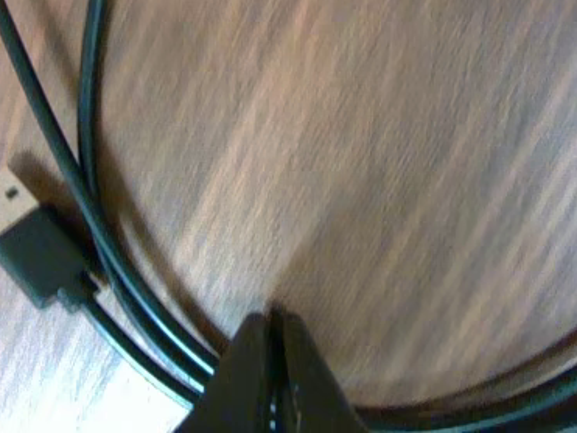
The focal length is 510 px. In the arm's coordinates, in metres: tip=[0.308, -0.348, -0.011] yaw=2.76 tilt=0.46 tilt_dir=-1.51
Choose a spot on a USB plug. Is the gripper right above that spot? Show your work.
USB plug: pixel (38, 253)
Spot straight below the gripper: (279, 330)
Error right in the picture ≈ -0.051 m
Error up in the picture ≈ 0.014 m
Picture right, in the arm's axes = (cos(yaw), sin(yaw)) = (cos(2.76), sin(2.76)) = (-0.928, 0.372)
Picture up, in the arm's axes = (-sin(yaw), cos(yaw)) = (-0.372, -0.928)
Move = error right · picture right + error up · picture up = -0.051 · (-0.928, 0.372) + 0.014 · (-0.372, -0.928) = (0.042, -0.032) m
New position = tip + move = (0.308, -0.348) + (0.042, -0.032) = (0.350, -0.380) m
Distance to move = √(0.042² + (-0.032)²) = 0.053 m
Lined up (within 0.02 m)? 0.053 ≥ 0.02, so no
